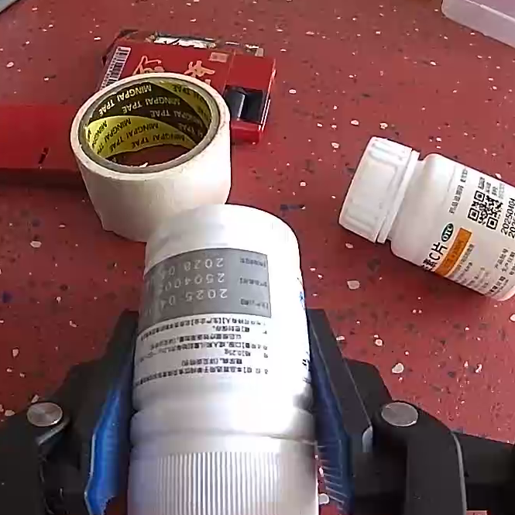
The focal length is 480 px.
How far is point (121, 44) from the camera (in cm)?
18.5
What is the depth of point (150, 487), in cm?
7.5
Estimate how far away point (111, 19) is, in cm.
23.5
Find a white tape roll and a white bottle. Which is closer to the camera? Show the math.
White tape roll: at (147, 110), depth ≈ 15.5 cm
White bottle: at (448, 218), depth ≈ 11.5 cm
Comparison: 11.5 < 15.5
Closer: white bottle
